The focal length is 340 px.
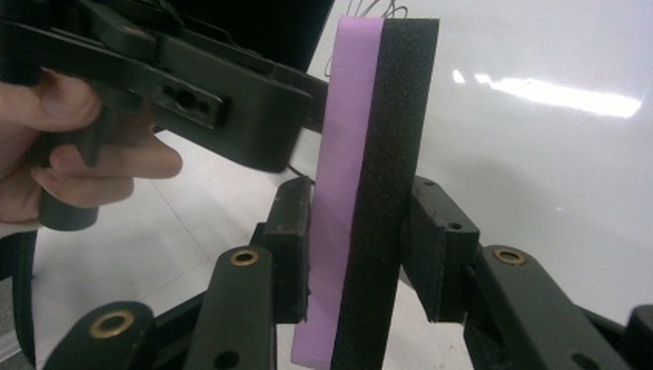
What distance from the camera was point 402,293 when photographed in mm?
196

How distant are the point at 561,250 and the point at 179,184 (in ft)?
1.00

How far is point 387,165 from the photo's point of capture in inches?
3.28

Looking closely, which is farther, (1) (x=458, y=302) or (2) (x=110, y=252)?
(2) (x=110, y=252)

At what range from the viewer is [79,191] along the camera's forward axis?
0.499 ft

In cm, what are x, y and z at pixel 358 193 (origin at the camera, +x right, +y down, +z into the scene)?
(0.8, 0.2, 8.5)

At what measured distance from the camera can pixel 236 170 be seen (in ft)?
1.08

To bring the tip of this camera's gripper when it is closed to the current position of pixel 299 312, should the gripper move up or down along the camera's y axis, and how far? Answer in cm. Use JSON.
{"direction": "down", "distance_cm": 2.2}

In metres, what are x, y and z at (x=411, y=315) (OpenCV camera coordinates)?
(0.047, 0.072, 0.184)

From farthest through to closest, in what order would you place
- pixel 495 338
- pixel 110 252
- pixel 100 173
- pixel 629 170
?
pixel 110 252 → pixel 100 173 → pixel 629 170 → pixel 495 338

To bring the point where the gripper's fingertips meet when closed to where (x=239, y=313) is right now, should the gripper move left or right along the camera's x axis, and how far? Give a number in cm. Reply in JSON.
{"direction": "left", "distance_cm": 2.2}

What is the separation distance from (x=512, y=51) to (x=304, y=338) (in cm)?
16.6

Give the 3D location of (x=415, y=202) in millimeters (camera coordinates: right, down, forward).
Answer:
(22, 4, 83)

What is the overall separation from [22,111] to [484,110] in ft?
0.64

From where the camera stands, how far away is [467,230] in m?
0.07

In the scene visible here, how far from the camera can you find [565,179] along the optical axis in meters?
0.14

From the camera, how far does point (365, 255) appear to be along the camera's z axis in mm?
88

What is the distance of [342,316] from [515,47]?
0.518 feet

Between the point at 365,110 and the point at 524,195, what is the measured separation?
4.39 inches

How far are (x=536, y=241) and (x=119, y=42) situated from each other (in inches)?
6.81

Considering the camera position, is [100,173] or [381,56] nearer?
[381,56]

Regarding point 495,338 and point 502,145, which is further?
point 502,145

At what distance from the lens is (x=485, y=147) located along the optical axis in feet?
0.55

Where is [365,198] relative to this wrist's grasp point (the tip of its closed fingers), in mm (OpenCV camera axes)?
(1, -3, -28)

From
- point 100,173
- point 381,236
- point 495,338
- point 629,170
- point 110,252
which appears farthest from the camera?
point 110,252

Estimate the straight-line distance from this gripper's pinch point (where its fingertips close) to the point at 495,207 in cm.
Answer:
8.8

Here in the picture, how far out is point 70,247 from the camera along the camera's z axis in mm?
269
